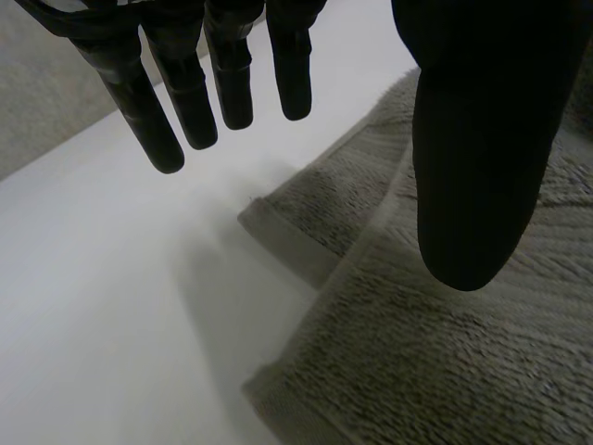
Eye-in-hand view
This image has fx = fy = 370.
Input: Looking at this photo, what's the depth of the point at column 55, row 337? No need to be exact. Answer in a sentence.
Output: Seen from the camera, the point at column 55, row 337 lies at a depth of 8 inches.
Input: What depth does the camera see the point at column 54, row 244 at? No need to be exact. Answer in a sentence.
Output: From where the picture was taken, the point at column 54, row 244 is about 12 inches away.
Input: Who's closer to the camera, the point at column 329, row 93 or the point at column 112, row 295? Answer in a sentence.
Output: Measured from the camera, the closer of the point at column 329, row 93 and the point at column 112, row 295 is the point at column 112, row 295.
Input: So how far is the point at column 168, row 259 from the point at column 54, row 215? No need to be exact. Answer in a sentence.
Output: The actual distance between the point at column 168, row 259 and the point at column 54, row 215 is close to 8 inches.
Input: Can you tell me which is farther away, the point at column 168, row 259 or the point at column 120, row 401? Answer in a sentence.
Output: When the point at column 168, row 259 and the point at column 120, row 401 are compared by camera distance, the farther is the point at column 168, row 259.
